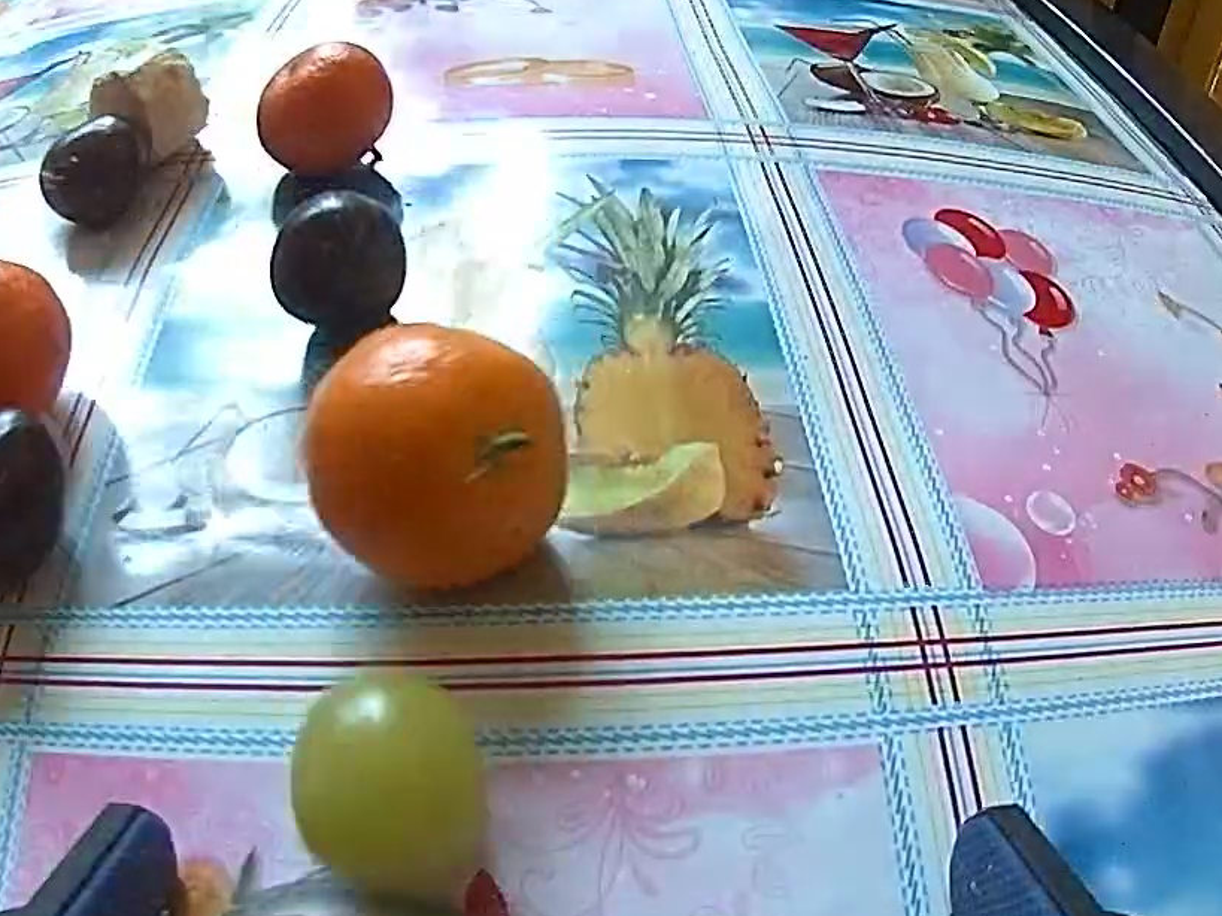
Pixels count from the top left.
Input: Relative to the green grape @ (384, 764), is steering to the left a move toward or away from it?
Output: toward
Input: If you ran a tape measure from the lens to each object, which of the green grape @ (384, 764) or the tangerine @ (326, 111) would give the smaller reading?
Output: the green grape
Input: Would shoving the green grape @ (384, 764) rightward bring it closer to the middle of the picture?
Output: yes
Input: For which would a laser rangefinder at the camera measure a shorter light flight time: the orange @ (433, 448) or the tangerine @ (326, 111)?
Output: the orange
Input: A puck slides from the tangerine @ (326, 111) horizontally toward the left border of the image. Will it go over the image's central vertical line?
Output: no
